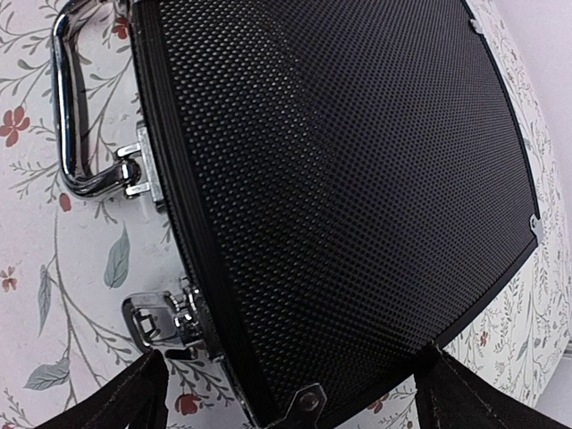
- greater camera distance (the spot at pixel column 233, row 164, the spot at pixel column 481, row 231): The spot at pixel column 481, row 231
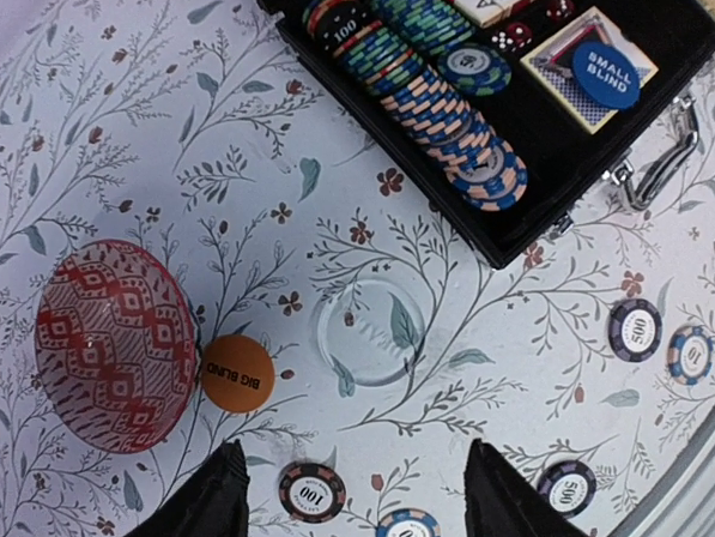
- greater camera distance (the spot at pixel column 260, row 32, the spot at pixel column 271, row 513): The spot at pixel column 260, row 32
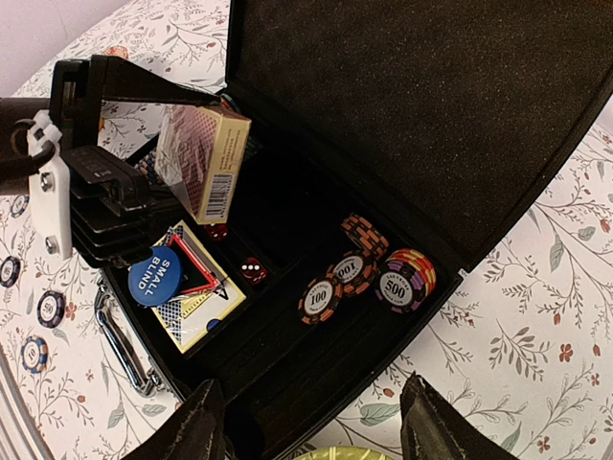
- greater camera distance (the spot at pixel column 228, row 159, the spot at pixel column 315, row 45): The spot at pixel column 315, row 45
